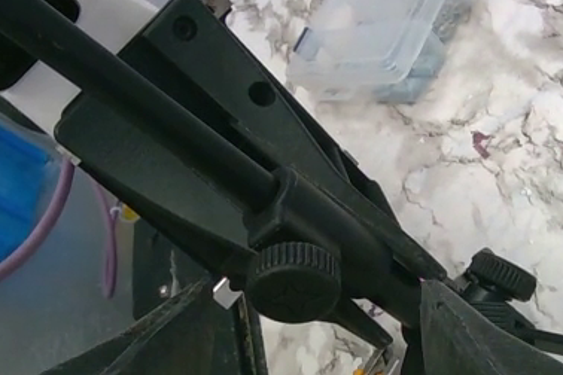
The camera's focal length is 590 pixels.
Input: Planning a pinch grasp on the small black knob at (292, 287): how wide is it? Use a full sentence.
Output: A grasp on the small black knob at (292, 287) requires a jaw opening of about 2.1 cm.
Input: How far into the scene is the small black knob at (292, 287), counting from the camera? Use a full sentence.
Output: The depth of the small black knob at (292, 287) is 13.0 cm.
